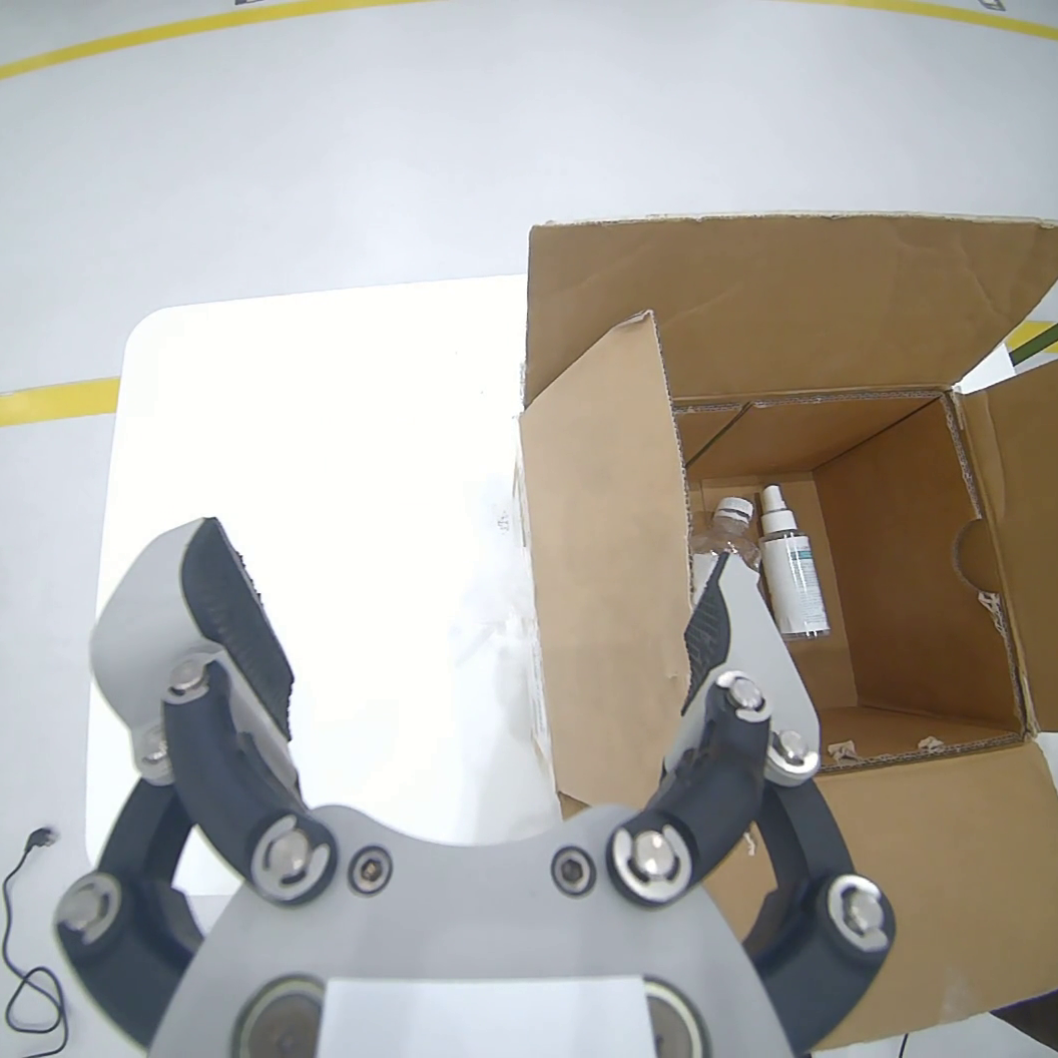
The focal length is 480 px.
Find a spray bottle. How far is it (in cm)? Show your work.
Location: (789, 572)
Edges: (769, 486), (806, 637)
Span in the image = sqrt((806 - 769)^2 + (637 - 486)^2) = 155 px
True span ≈ 13.6 cm
Depth = focal length * true span / span in the image = 480 * 13.6 / 155 = 42.1 cm
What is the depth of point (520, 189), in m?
1.299
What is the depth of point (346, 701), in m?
0.435
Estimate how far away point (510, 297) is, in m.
0.516
